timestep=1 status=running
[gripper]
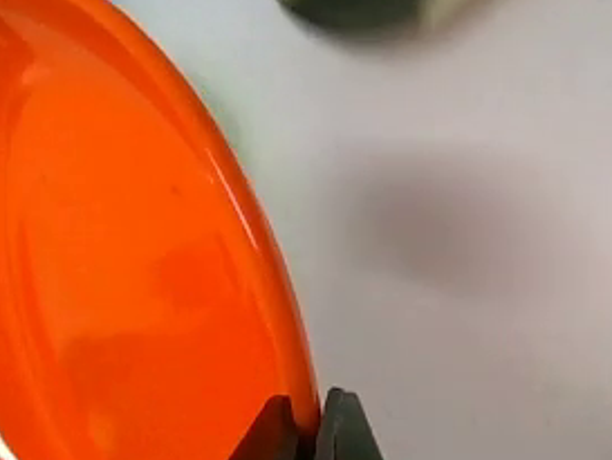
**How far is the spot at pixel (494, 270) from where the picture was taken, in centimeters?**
28.7 cm.

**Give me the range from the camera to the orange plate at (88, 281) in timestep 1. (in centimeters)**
20.3 cm.

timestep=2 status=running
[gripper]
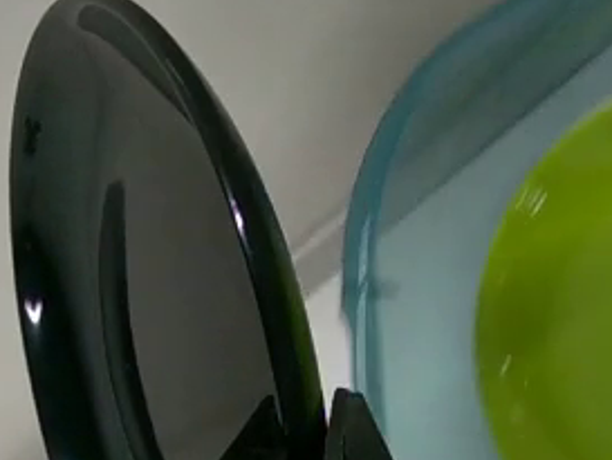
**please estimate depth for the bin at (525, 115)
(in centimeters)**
30.4 cm.

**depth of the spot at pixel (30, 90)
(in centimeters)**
21.0 cm.

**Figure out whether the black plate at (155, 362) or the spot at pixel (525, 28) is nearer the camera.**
The black plate at (155, 362).

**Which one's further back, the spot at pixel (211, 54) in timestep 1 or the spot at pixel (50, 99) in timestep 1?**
The spot at pixel (211, 54) in timestep 1.

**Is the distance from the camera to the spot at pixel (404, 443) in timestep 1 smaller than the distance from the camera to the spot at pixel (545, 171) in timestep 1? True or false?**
False.

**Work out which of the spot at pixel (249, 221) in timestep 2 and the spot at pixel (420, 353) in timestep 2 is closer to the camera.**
The spot at pixel (249, 221) in timestep 2.

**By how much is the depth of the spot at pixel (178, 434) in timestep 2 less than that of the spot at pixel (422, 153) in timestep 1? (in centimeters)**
11.6 cm.

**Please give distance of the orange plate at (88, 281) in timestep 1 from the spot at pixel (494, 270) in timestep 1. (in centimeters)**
13.9 cm.

